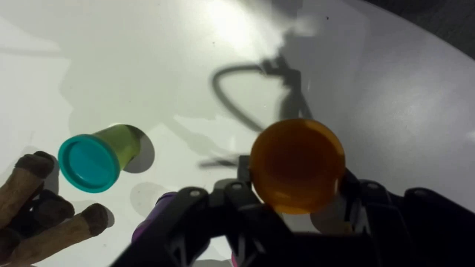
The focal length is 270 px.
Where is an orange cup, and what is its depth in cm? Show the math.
Position in the image: (297, 148)
Opposite edges: (259, 133), (333, 196)
Size in the image = √((333 − 259)² + (196 − 133)²) = 97 px
Actual size ≈ 5.1 cm
Depth = focal length × actual size ÷ size in the image = 270 × 5.1 ÷ 97 = 14.2 cm
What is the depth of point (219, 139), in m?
0.26
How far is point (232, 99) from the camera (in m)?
0.24
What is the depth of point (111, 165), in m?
0.22
